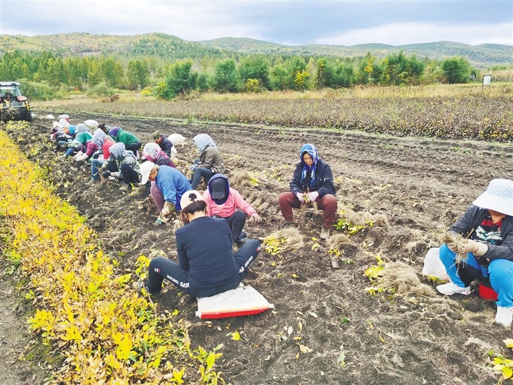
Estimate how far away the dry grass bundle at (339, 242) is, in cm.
429.7
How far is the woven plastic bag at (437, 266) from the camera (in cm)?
349.2
